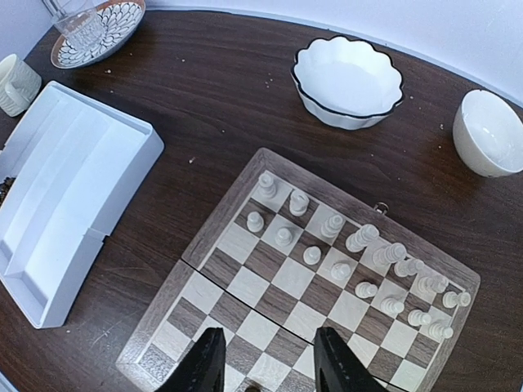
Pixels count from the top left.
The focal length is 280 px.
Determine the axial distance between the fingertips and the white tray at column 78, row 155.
25.7 centimeters ahead.
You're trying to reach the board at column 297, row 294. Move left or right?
Right, that's it.
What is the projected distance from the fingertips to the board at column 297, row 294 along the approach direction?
About 12.0 centimeters.
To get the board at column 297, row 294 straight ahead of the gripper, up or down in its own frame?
Shift down.
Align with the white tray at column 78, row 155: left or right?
Should be left.
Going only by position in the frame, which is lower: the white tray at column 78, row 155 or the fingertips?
The fingertips are lower in the frame.
